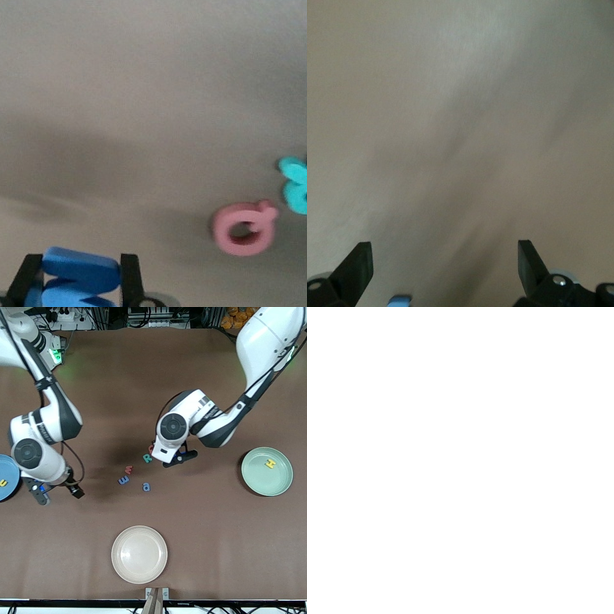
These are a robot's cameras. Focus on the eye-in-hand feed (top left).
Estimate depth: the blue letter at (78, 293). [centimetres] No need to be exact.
~15 cm
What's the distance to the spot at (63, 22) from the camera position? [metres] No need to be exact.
~0.18 m
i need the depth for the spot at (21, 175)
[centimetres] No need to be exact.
~22 cm
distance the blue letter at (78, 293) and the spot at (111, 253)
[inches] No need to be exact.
~4 in
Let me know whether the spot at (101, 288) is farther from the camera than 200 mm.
no
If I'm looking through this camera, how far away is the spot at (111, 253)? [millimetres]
~244 mm
